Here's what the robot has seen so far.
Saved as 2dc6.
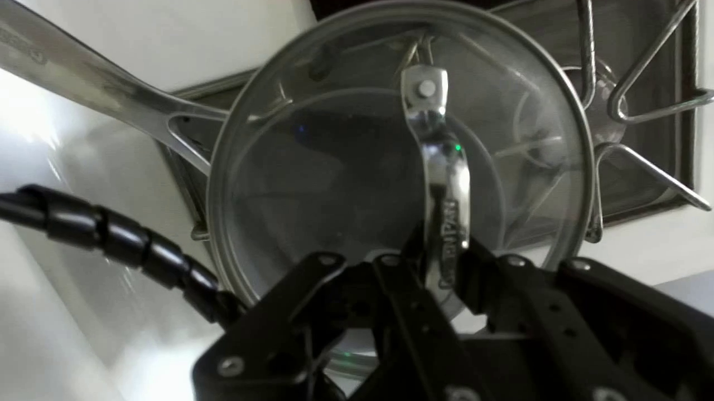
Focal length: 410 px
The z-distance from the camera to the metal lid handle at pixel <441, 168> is 5.5 inches.
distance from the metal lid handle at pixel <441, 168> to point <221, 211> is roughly 4.1 inches
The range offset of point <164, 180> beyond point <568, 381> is 11.0 inches.
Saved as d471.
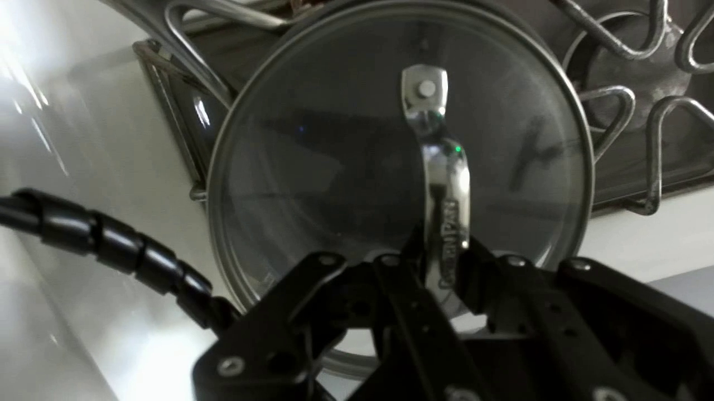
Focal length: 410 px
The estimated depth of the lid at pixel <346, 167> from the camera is 7.3 inches.
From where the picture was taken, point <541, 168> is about 7.6 inches away.
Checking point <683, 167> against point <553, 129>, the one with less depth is point <553, 129>.
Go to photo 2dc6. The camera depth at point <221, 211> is 7.3 inches.
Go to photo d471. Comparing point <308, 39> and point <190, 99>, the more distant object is point <190, 99>.
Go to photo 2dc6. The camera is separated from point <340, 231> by 7.3 inches.
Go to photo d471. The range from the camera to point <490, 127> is 7.3 inches.
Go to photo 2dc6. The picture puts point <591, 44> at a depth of 11.8 inches.
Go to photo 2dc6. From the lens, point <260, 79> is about 6.6 inches away.
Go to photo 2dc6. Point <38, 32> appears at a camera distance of 6.8 inches.
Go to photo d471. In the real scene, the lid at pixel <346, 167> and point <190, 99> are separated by 6.7 inches, point to point.
